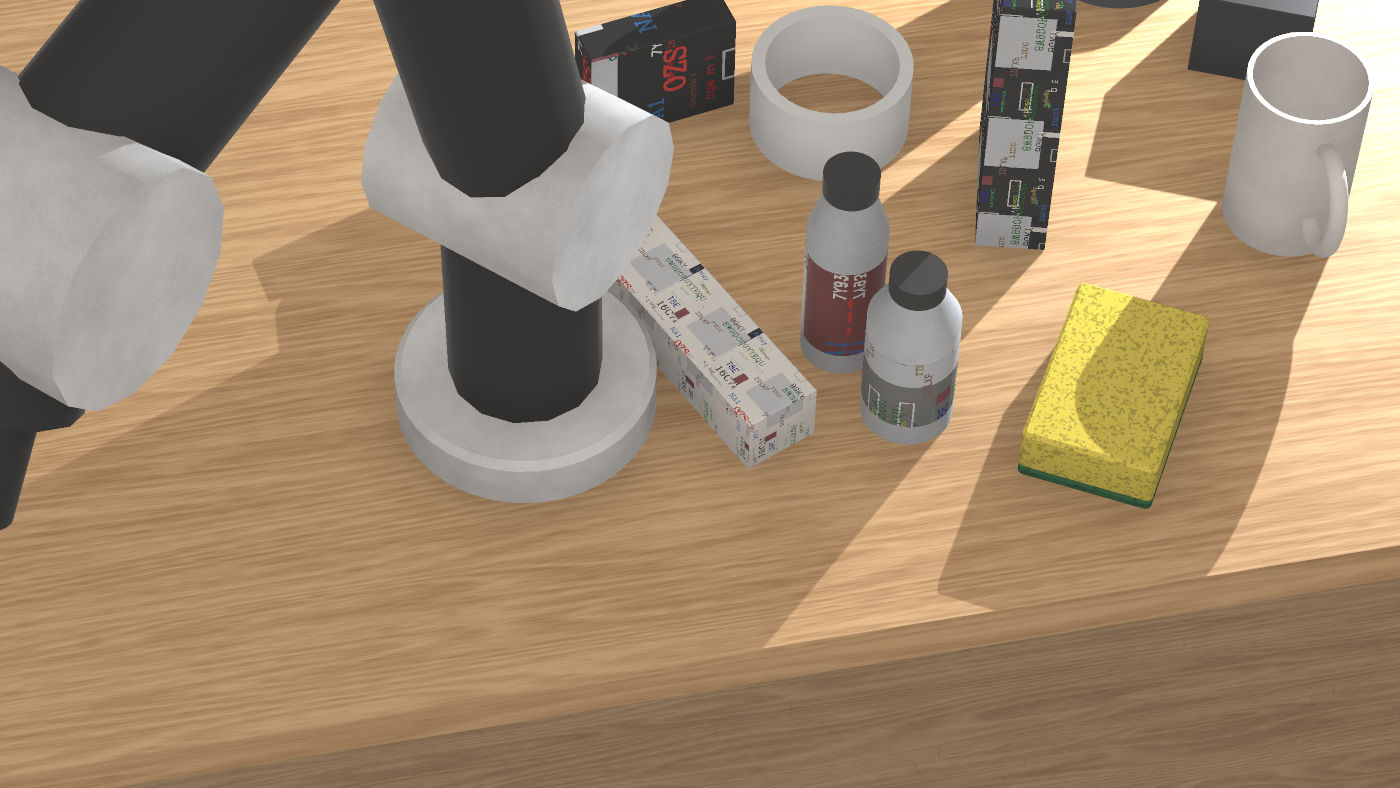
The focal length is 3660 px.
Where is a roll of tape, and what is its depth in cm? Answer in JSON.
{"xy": [829, 52], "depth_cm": 210.9}
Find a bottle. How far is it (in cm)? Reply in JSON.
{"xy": [843, 262], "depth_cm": 191.2}
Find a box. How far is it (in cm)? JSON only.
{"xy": [716, 351], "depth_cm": 194.3}
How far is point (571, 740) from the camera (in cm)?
262.5
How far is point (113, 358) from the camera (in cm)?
144.8
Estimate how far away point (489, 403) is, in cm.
191.0
